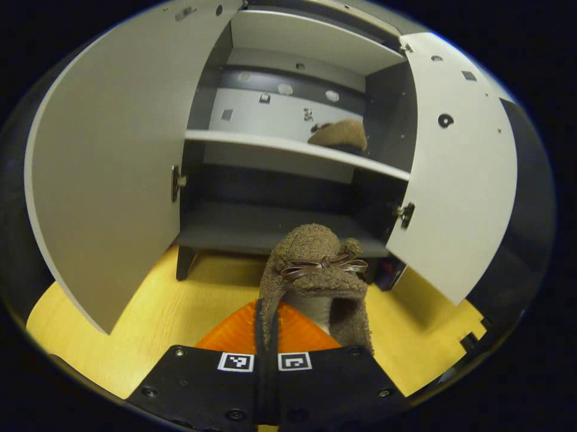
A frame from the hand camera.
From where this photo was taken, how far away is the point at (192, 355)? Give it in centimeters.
5.2 centimeters

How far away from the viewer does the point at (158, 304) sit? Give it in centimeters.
25.1 centimeters

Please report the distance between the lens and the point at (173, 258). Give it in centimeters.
39.5 centimeters

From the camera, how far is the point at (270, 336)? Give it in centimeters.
8.3 centimeters

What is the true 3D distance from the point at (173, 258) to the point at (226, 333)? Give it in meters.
0.399 meters

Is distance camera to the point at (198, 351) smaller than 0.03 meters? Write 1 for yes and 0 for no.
0

